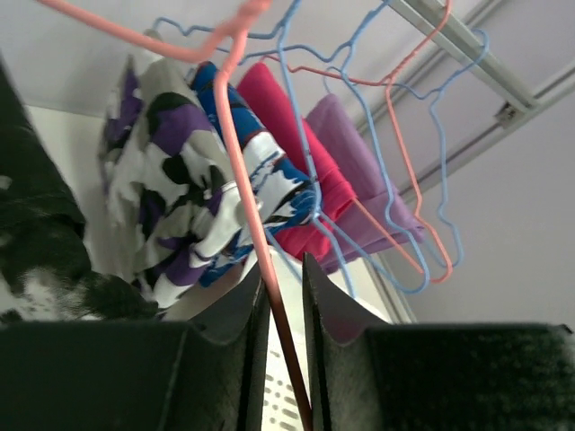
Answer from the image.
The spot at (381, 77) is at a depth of 35.4 inches.
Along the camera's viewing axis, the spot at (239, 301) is 3.7 inches out.
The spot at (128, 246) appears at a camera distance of 16.0 inches.
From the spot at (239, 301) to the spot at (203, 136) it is 11.0 inches.
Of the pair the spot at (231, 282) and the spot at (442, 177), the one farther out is the spot at (442, 177).
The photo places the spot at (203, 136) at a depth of 13.5 inches.
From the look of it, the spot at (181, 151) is 13.6 inches from the camera.
